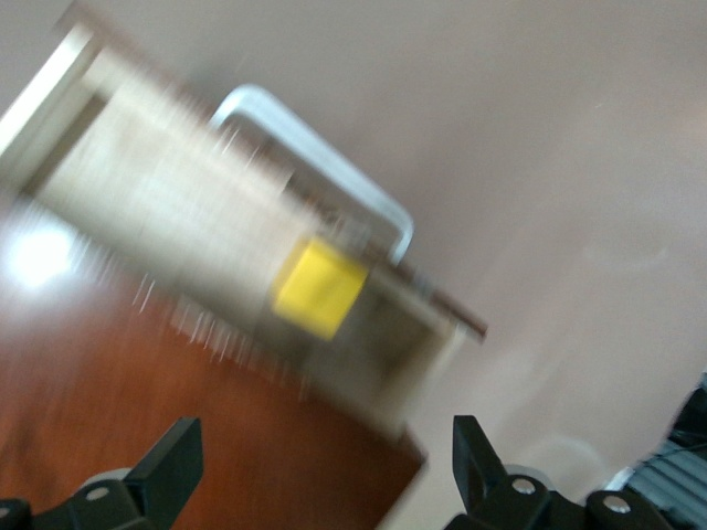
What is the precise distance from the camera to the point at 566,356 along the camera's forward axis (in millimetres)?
592

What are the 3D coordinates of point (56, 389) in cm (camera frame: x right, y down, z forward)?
(-16.4, 6.5, 23.1)

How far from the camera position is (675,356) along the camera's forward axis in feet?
2.14

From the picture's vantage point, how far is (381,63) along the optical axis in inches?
17.92

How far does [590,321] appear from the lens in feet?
1.95

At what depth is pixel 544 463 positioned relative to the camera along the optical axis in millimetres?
615

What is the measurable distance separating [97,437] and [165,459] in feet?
0.51

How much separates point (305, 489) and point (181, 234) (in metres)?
0.19

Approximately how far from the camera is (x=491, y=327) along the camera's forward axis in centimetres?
55.0

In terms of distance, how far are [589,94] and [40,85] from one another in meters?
0.56

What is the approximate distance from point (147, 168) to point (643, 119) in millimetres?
603

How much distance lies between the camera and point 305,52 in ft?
1.42

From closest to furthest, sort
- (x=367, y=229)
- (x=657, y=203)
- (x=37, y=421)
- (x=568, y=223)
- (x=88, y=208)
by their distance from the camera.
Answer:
(x=37, y=421), (x=88, y=208), (x=367, y=229), (x=568, y=223), (x=657, y=203)

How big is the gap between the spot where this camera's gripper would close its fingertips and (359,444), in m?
0.14

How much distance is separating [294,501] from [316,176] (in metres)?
0.31

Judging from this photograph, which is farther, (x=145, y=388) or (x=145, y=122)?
(x=145, y=122)

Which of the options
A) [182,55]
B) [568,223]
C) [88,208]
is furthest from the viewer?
[568,223]

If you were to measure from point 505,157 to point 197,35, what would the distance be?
36.0cm

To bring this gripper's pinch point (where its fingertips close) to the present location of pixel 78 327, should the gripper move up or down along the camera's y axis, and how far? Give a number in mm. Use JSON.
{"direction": "up", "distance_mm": 31}

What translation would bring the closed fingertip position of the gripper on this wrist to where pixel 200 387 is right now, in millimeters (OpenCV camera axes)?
(-82, 7, 88)

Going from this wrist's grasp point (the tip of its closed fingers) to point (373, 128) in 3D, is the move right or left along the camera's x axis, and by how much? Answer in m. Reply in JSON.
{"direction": "right", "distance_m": 0.029}

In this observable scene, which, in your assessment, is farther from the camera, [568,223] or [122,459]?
[568,223]

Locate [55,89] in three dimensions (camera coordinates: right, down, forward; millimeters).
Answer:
(-164, -98, 232)

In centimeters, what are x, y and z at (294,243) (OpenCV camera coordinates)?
(-4.5, -1.9, 30.9)

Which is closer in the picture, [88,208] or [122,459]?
[122,459]

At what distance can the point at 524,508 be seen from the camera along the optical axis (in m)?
0.10

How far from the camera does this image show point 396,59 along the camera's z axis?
0.46m
